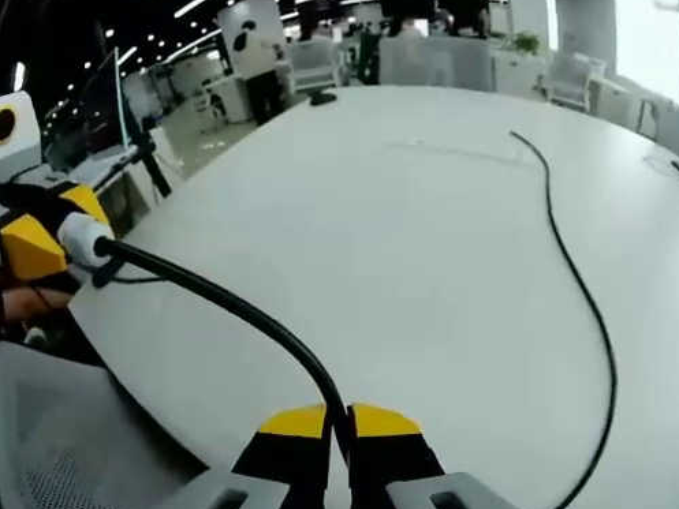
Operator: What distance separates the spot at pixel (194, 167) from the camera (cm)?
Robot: Approximately 288.6 centimetres.
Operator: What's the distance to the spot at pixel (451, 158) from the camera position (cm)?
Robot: Approximately 47.3 centimetres.
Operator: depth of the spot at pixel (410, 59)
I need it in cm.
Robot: Approximately 91.7 centimetres.
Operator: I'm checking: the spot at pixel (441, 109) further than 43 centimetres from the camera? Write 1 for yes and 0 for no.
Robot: 1
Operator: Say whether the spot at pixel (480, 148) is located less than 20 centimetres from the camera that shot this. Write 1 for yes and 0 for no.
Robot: 0
